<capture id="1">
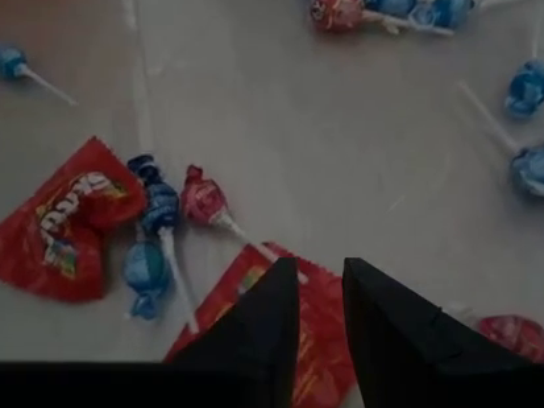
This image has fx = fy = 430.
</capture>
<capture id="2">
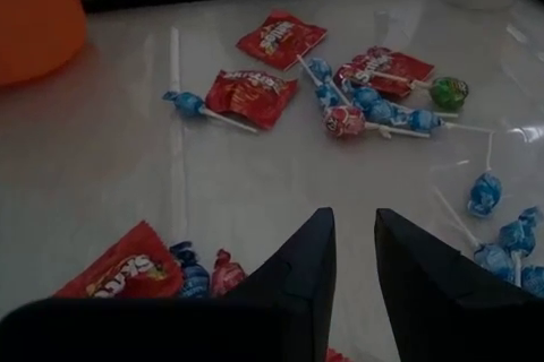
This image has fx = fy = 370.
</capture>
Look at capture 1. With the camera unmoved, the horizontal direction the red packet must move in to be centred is right.
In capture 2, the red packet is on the left.
